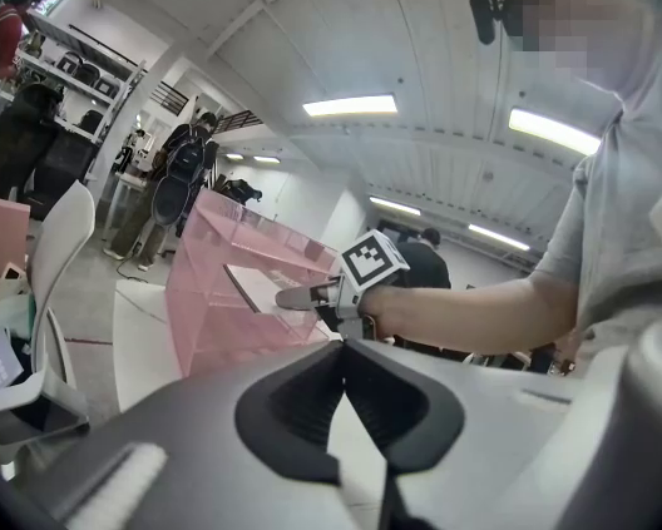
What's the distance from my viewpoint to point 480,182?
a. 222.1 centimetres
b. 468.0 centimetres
a

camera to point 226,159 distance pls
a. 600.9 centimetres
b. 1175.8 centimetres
a

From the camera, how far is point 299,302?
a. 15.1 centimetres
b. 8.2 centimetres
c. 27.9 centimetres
c

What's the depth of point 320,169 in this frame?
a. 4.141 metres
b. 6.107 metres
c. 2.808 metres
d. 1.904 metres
a

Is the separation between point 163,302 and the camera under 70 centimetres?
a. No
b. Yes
b

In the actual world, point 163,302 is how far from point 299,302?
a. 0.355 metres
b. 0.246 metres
a

